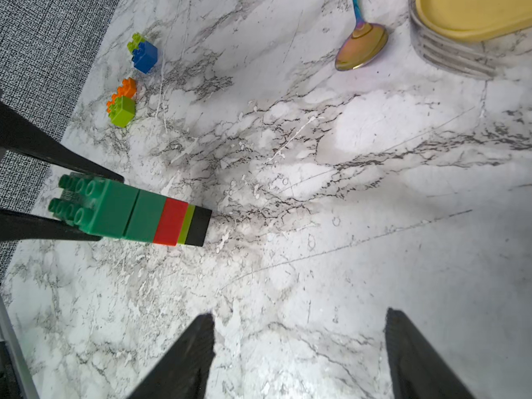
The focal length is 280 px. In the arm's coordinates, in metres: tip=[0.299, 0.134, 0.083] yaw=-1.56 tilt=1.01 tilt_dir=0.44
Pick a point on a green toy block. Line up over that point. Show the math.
Green toy block: at (151, 215)
Spot straight below the gripper: (373, 323)
Error right in the image ~ -0.136 m
Error up in the image ~ 0.062 m
Image right, in the arm's axes = (cos(yaw), sin(yaw)) = (cos(-1.56), sin(-1.56)) = (0.011, -1.000)
Image up, in the arm's axes = (-sin(yaw), cos(yaw)) = (1.000, 0.011)
Move = error right * image right + error up * image up = -0.136 * (0.011, -1.000) + 0.062 * (1.000, 0.011) = (0.061, 0.137) m
Target = tip + move = (0.299, 0.134) + (0.061, 0.137) = (0.360, 0.271) m
Distance to move = sqrt(0.061**2 + 0.137**2) = 0.150 m
Lined up to begin with (within 0.02 m)? 0.150 >= 0.02, so no
